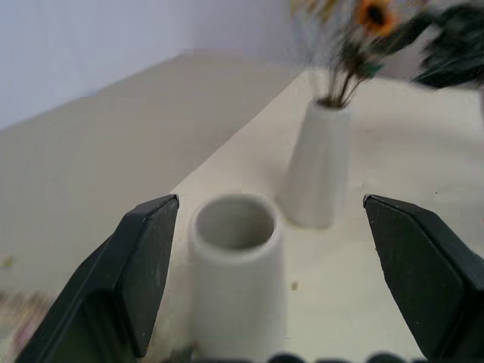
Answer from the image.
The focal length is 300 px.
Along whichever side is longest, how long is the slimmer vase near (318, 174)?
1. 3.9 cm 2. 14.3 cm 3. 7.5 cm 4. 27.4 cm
2
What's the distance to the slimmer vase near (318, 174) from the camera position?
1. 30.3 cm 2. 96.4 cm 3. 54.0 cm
1
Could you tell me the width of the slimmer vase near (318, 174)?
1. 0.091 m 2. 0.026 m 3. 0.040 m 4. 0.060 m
4
